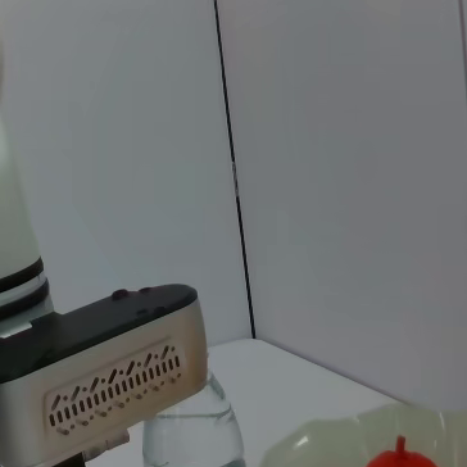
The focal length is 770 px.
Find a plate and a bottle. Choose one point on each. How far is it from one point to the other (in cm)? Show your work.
Plate: pixel (327, 447), depth ≈ 57.3 cm
Bottle: pixel (193, 454), depth ≈ 44.4 cm
Offset in the image plane ≈ 11.1 cm
Depth offset = 57.3 - 44.4 = 12.9 cm
Distance = √(offset in the image plane² + depth offset²) = √(11.1² + 12.9²) = 17.0 cm
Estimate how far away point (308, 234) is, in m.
0.858
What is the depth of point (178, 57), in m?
0.956
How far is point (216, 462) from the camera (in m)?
0.447
